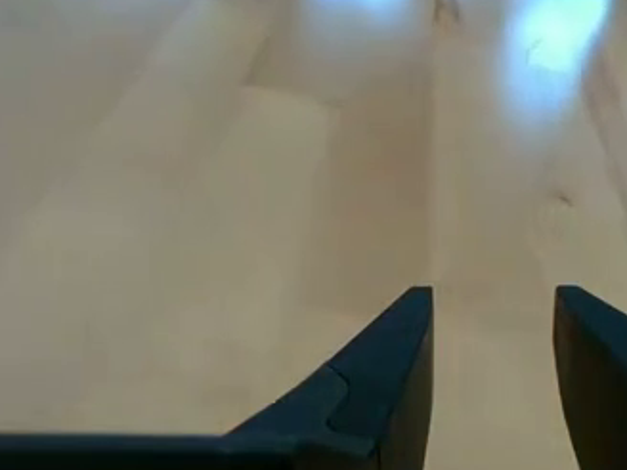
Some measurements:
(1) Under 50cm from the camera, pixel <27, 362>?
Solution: Yes.
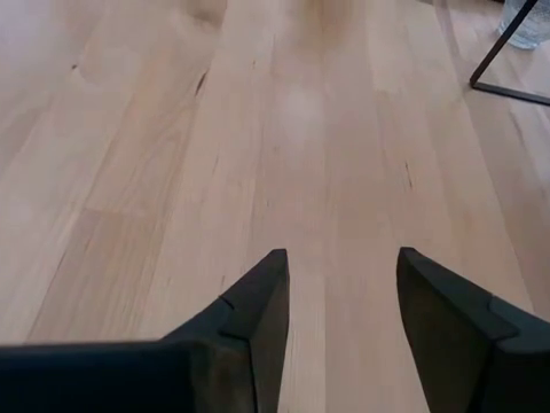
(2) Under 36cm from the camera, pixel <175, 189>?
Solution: Yes.
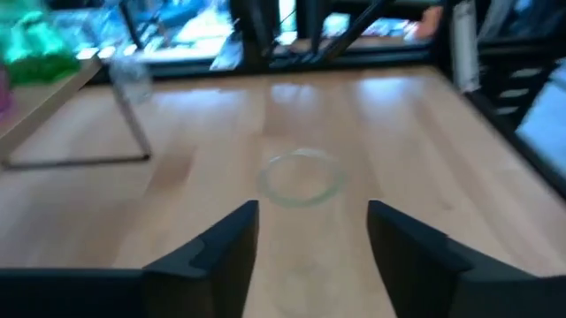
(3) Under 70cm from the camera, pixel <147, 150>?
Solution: Yes.
